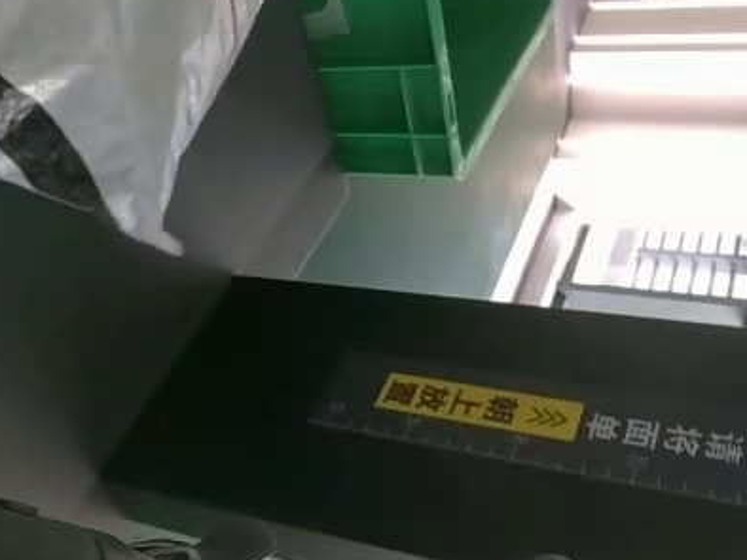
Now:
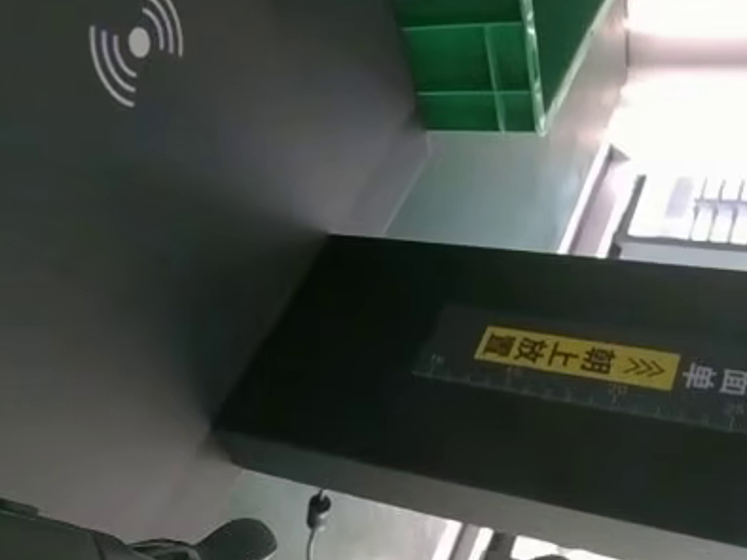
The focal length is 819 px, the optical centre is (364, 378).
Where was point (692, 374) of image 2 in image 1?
[596, 425]
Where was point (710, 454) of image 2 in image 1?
[610, 509]
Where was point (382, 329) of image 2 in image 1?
[282, 375]
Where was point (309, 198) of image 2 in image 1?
[215, 238]
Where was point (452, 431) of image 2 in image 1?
[347, 484]
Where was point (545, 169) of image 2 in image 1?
[475, 216]
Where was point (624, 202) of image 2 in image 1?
[568, 250]
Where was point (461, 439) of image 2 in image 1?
[357, 492]
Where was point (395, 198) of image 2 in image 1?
[310, 240]
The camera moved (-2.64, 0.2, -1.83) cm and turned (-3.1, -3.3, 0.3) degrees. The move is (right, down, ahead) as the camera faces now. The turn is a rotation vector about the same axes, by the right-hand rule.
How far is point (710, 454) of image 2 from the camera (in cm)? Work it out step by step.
Same point in image 1: (610, 509)
Lens distortion: small
Without the rotation = (610, 509) rotated by (3.1, 3.3, -0.3) degrees = (661, 465)
Parallax in x = 661 - 710 = -49 px
Pixels from centre = 661 - 364 = 297 px
Depth = (focal length * move right - pixels from centre * move ahead) / parallax = (819 * (-2.64) - 297 * (-1.83)) / (-49) = (-2162.16 - (-543.51)) / (-49) = -1618.65 / (-49) = 33.0 cm
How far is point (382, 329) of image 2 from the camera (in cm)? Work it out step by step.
Same point in image 1: (282, 375)
Lens distortion: small
Without the rotation = (282, 375) rotated by (3.1, 3.3, -0.3) degrees = (329, 331)
Parallax in x = 329 - 382 = -53 px
Pixels from centre = 329 - 364 = -35 px
Depth = (focal length * move right - pixels from centre * move ahead) / parallax = (819 * (-2.64) - (-35) * (-1.83)) / (-53) = (-2162.16 - 64.05) / (-53) = -2226.21 / (-53) = 42.0 cm
